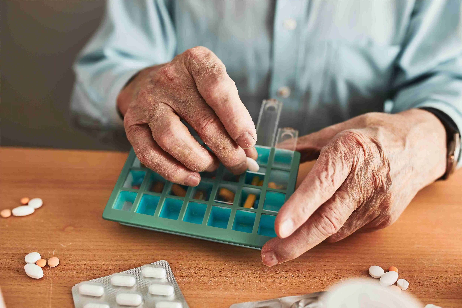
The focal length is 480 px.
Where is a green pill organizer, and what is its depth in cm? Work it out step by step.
Location: (210, 202)
Edge pixels: (105, 208), (292, 193)
Size in pixels = √((292 − 105)² + (208 − 193)²) = 188 px
Actual size ≈ 16.0 cm
Depth = focal length × actual size ÷ size in pixels = 480 × 16.0 ÷ 188 = 40.9 cm
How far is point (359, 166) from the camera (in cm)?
37.3
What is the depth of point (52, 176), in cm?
48.0
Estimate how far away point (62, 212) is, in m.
0.432
